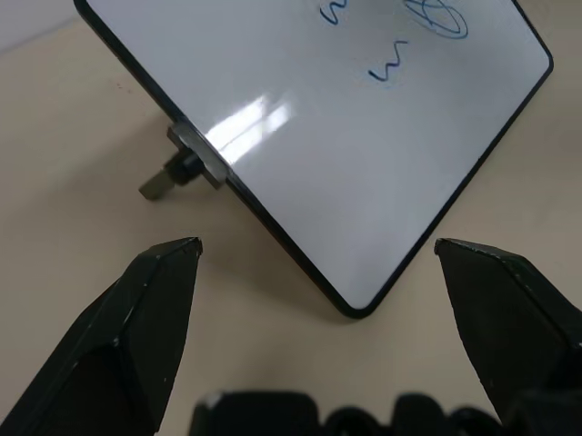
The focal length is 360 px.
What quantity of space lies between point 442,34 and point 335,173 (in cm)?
14.4

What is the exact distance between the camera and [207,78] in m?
0.158

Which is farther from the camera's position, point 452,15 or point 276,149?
point 452,15

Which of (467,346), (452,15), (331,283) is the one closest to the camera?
(467,346)

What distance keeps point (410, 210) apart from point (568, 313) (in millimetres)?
136

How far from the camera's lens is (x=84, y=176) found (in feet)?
0.714

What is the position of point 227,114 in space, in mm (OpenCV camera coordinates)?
(-28, -47, 158)

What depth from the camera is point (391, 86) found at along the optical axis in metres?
0.208

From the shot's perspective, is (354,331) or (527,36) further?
(527,36)

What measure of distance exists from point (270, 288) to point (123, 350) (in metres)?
0.123

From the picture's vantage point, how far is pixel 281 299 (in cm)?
17.8

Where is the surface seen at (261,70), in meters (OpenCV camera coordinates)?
(-0.014, -0.073, 0.171)

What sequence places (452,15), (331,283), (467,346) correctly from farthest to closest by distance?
(452,15) > (331,283) > (467,346)

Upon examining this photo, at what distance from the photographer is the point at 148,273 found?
0.071 m

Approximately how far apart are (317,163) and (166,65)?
0.263 ft

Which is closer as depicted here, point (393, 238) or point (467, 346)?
point (467, 346)

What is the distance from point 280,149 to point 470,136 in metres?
0.139

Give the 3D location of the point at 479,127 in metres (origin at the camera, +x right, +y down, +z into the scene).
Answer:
(0.127, -0.063, 0.235)

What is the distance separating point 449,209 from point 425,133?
48 millimetres

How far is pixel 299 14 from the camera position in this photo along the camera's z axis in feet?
0.620

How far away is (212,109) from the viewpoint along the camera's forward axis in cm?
15.5

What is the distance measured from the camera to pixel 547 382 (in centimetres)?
6.2

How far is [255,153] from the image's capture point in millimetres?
160
